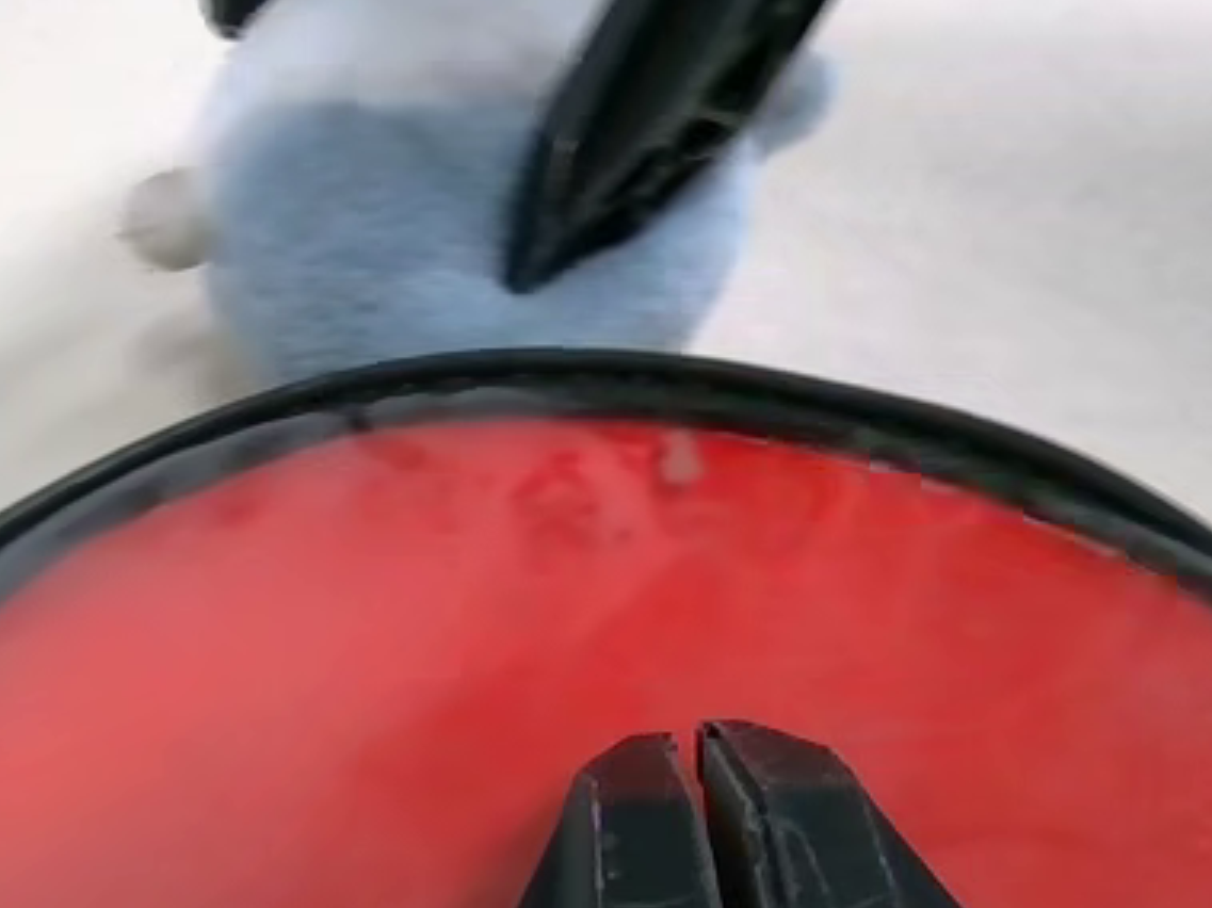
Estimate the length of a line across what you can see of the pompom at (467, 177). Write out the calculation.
Actual size ≈ 7.4 cm
Edges: (242, 37), (701, 322)
Size in pixels = √((701 − 242)² + (322 − 37)²) = 540 px
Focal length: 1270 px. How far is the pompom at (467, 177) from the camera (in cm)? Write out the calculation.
Depth = focal length × actual size / size in pixels = 1270 × 7.4 / 540 = 17.4 cm
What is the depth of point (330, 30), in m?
0.164
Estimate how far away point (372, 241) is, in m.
0.166
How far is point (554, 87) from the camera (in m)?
0.153
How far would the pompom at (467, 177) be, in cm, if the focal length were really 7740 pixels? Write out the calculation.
Depth = focal length × actual size / size in pixels = 7740 × 7.4 / 540 = 106.1 cm
